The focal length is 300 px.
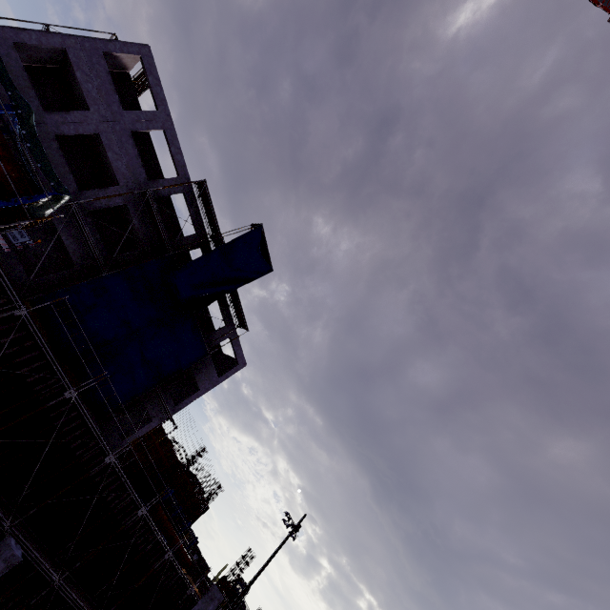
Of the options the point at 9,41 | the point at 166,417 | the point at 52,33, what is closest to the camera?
the point at 9,41

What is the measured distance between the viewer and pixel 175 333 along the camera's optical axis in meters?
21.1

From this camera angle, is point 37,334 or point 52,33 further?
point 52,33

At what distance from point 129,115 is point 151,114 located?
1.38 metres

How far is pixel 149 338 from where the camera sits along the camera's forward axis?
19.9 meters

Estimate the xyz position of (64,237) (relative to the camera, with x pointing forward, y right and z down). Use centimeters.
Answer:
(1733, -1367, -382)

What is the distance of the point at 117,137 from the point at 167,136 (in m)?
3.12

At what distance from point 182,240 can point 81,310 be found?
805 cm

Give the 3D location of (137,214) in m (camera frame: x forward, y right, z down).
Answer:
(19.88, -10.90, -5.87)

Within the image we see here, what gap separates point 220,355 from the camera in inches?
1208

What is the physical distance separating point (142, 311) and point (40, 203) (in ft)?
42.4

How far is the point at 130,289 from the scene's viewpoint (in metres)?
18.6

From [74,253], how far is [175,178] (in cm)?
805

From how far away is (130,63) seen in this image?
20359mm

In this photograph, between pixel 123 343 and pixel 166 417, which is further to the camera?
pixel 166 417

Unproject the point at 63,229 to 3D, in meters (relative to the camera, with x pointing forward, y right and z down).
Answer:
(17.25, -13.67, -4.29)

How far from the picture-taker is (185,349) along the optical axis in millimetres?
21844

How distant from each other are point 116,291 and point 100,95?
11234 mm

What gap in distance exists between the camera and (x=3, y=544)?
9.20 m

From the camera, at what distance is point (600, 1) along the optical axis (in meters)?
46.3

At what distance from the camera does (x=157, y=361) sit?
20516 millimetres

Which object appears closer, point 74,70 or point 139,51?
point 74,70

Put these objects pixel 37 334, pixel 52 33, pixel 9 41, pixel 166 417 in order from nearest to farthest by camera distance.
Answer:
pixel 37 334, pixel 9 41, pixel 52 33, pixel 166 417
